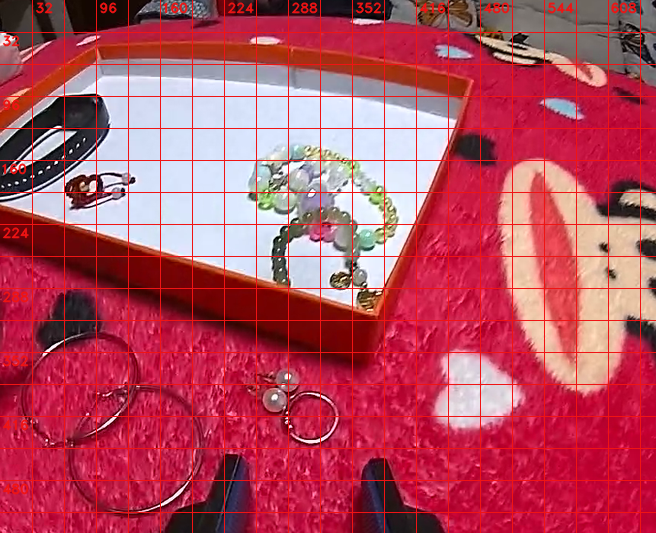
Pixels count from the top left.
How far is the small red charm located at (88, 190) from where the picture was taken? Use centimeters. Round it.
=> Approximately 24cm
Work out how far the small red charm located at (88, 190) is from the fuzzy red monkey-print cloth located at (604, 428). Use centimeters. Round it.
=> Approximately 27cm
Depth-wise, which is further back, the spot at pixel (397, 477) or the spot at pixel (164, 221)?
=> The spot at pixel (164, 221)
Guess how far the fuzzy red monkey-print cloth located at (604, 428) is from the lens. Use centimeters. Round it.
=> Approximately 14cm
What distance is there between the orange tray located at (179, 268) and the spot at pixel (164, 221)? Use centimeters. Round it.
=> Approximately 6cm
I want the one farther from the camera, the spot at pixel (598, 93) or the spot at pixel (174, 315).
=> The spot at pixel (598, 93)
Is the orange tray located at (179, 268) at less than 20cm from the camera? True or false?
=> True
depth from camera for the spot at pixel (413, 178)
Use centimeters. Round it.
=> Approximately 23cm
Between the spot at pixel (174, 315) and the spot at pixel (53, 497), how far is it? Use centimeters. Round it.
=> Approximately 9cm
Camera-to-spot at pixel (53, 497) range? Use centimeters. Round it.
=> Approximately 12cm
